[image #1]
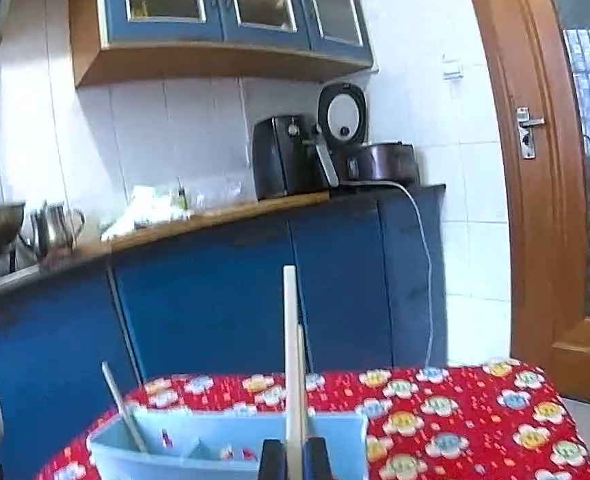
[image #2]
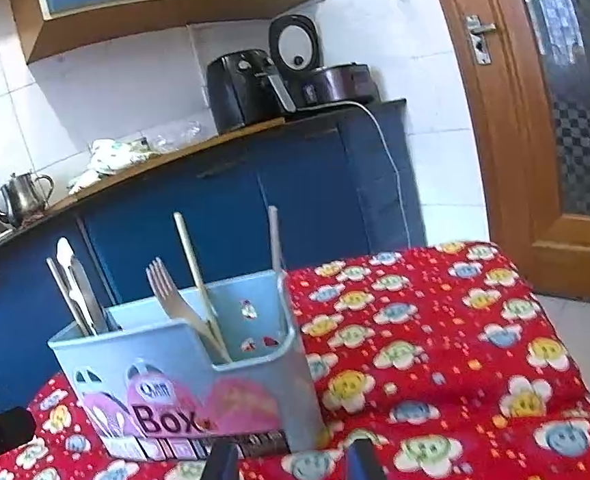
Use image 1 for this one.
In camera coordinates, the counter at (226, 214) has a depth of 36.0 in.
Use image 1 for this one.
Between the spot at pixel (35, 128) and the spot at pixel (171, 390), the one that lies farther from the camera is the spot at pixel (35, 128).
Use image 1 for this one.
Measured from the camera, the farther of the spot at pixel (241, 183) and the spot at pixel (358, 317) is the spot at pixel (241, 183).
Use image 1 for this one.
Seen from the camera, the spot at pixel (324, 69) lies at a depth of 64.7 in.
